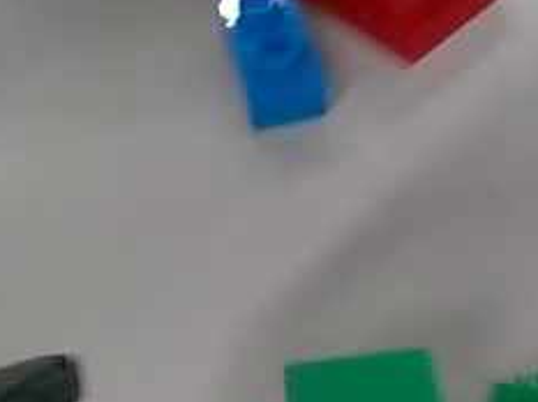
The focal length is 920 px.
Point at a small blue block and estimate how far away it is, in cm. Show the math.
Position in the image: (273, 49)
Opposite edges: (236, 63), (309, 41)
Size in pixels = √((309 − 236)² + (63 − 41)²) = 76 px
Real size ≈ 1.5 cm
Depth = focal length × real size ÷ size in pixels = 920 × 1.5 ÷ 76 = 18.2 cm
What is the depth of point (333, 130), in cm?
18.2
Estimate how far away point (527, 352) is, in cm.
15.1
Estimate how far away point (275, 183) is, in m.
0.17
